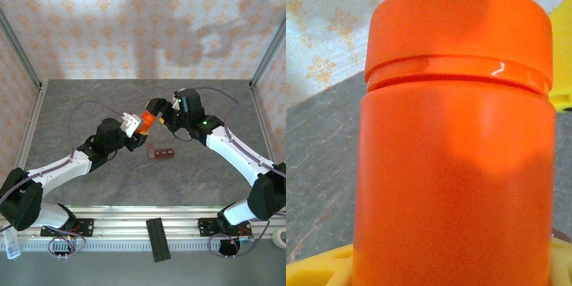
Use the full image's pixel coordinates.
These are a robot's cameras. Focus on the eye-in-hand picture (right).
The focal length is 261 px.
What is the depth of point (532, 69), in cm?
6.0
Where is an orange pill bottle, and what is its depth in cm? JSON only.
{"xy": [449, 179], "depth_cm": 5.5}
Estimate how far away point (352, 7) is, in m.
0.474
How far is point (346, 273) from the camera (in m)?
0.067
